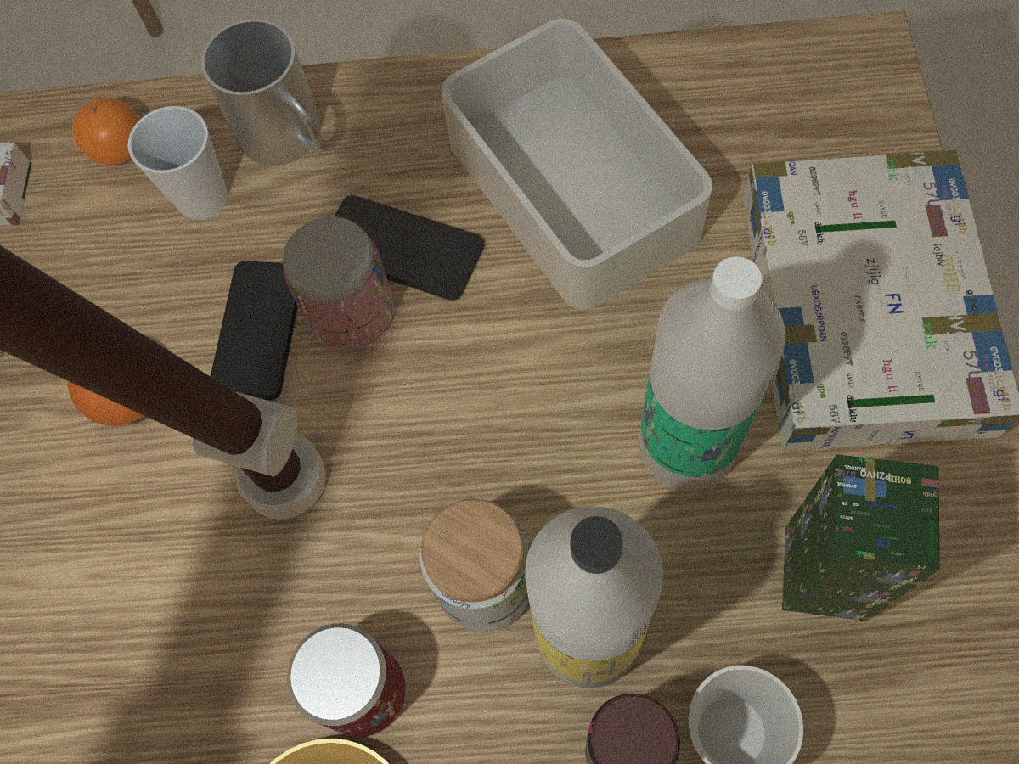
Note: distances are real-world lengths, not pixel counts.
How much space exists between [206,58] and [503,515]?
542 millimetres

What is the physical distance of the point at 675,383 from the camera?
74.2 centimetres

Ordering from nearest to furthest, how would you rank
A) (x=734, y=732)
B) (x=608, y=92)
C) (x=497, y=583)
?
(x=497, y=583) → (x=734, y=732) → (x=608, y=92)

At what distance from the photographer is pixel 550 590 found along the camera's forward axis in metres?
0.648

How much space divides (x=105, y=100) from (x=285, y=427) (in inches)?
17.86

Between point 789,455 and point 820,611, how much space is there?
142mm

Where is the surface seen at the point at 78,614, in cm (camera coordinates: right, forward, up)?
(-37.4, 91.8, -20.2)

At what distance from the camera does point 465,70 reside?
1.022 m

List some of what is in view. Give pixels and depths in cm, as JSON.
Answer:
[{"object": "mug", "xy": [268, 109], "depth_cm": 101.0}, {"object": "can", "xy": [346, 681], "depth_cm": 77.6}]

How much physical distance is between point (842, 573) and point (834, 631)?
15.1cm

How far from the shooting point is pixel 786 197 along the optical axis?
3.204ft

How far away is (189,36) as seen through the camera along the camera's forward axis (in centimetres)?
197.9

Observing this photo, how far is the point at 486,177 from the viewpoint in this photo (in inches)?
40.23

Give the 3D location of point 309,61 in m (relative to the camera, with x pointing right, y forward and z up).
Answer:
(-0.367, 1.941, 0.589)

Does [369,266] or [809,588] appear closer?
[809,588]

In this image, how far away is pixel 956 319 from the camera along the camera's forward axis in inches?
36.20

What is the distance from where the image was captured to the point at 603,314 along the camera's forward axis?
1.004 m
